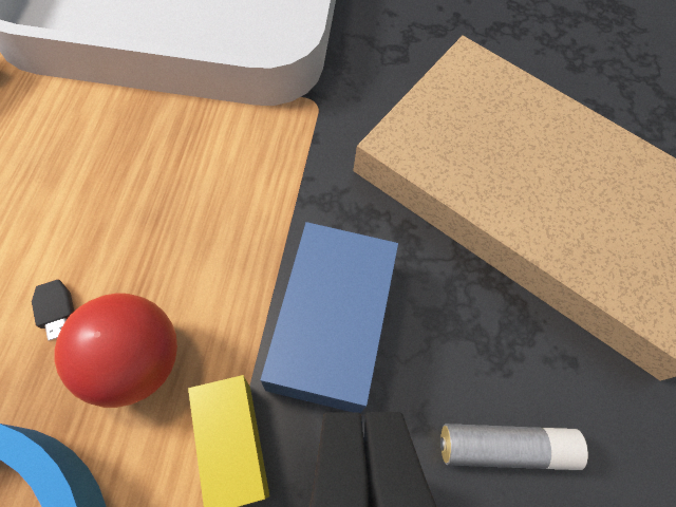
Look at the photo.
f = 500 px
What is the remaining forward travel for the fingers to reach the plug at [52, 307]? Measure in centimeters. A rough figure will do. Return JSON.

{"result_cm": 8}

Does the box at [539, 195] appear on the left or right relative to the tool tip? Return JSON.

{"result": "right"}

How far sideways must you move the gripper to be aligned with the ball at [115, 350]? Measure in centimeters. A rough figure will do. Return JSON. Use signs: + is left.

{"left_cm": 8}

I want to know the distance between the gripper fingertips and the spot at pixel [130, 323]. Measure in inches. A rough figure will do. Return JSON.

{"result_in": 3}

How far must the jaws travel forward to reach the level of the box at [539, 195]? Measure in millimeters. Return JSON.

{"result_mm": 108}

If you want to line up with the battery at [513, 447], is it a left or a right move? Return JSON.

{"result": "right"}

